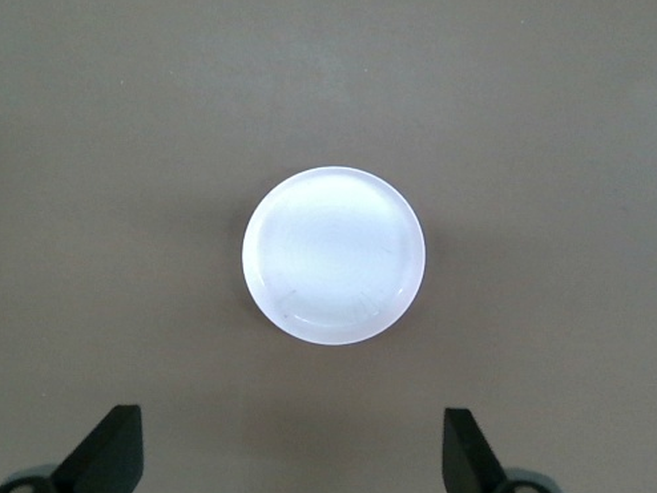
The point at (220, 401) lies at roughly 0.570 metres from the camera.
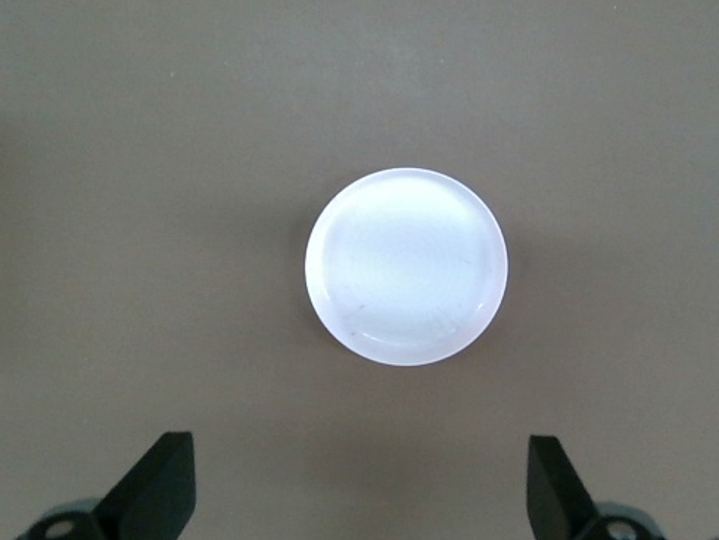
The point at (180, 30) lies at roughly 0.504 metres from the camera.
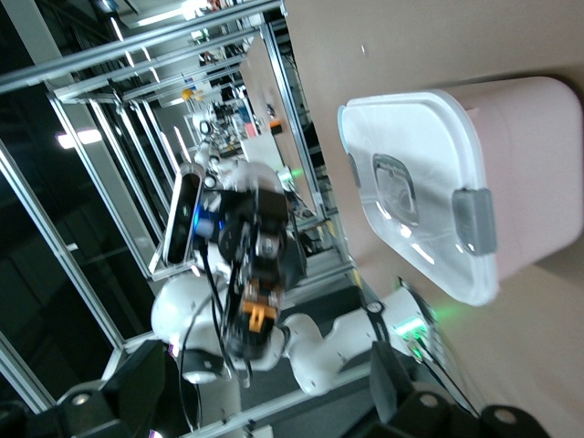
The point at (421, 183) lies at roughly 0.384 metres from the camera.
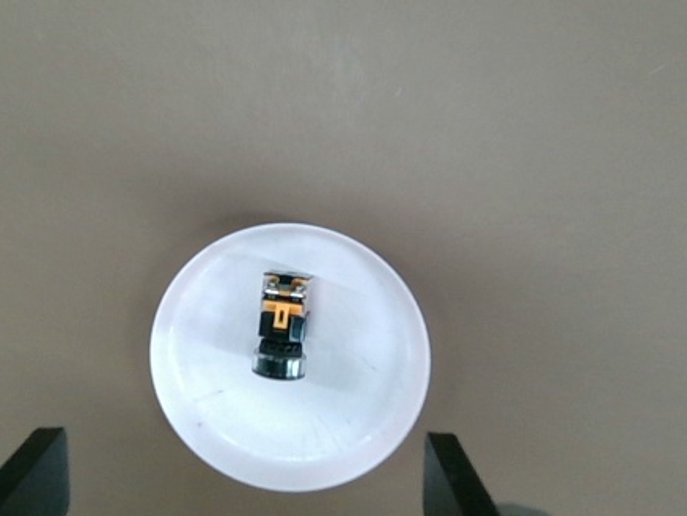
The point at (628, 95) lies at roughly 0.392 metres from the camera.
